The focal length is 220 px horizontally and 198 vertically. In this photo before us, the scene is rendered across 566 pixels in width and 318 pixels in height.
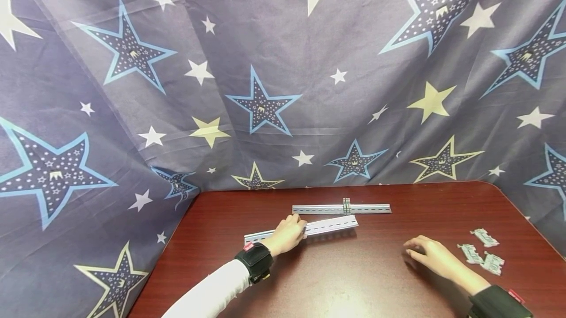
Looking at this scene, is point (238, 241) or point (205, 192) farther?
point (205, 192)

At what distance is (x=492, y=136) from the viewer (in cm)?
56.6

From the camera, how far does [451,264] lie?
0.403 m

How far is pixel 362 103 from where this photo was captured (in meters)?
0.477

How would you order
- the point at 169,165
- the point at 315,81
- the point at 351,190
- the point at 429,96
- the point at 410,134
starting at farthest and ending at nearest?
1. the point at 351,190
2. the point at 169,165
3. the point at 410,134
4. the point at 429,96
5. the point at 315,81

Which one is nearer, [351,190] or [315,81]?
[315,81]

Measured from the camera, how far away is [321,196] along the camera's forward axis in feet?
2.438

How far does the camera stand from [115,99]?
1.715 ft

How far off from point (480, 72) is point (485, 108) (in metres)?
0.130

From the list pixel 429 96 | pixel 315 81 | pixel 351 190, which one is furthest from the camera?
pixel 351 190

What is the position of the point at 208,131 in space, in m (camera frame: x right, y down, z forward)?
(-0.242, -0.087, 0.620)

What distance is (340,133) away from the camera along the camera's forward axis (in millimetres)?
534

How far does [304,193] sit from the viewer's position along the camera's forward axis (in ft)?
2.503

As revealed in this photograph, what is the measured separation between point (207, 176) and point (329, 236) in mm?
478

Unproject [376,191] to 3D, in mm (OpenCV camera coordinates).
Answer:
(280, 119, 724)

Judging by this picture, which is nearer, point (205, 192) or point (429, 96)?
point (429, 96)

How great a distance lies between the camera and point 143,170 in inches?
21.20

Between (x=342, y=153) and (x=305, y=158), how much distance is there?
11.1 centimetres

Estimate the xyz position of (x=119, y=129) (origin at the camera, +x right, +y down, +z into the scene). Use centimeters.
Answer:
(-43.2, -8.3, 54.0)

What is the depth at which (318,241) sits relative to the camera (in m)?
0.594

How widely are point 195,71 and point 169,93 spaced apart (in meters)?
0.105

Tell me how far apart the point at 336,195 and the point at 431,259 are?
34.3cm

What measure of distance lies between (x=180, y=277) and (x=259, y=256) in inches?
12.43
